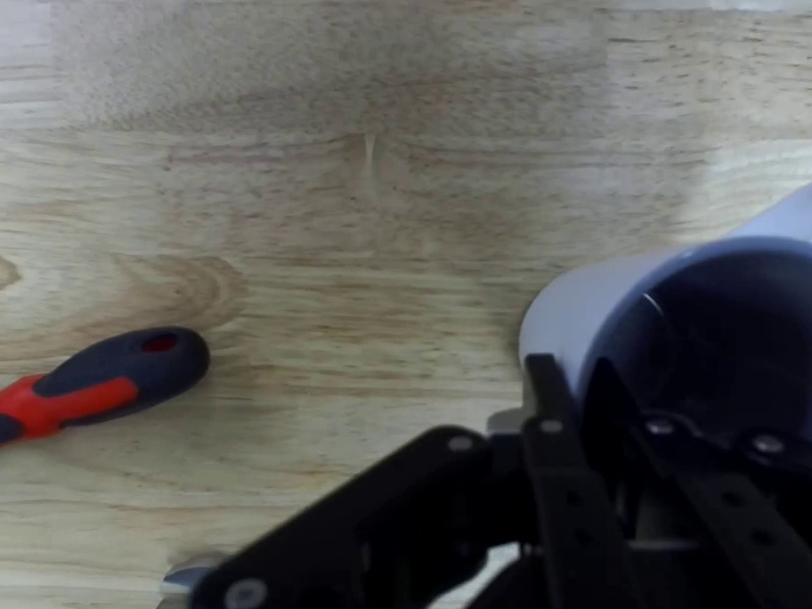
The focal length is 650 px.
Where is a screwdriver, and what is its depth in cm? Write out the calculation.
Location: (148, 363)
Opposite edges: (33, 375), (52, 434)
Span in pixels = √((52 − 33)² + (434 − 375)²) = 62 px
Real span ≈ 2.4 cm
Distance from the camera = focal length × real span ÷ span in pixels = 650 × 2.4 ÷ 62 = 25.2 cm
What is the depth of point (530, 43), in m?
0.266
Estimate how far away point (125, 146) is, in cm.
27.0
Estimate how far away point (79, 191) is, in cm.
27.1
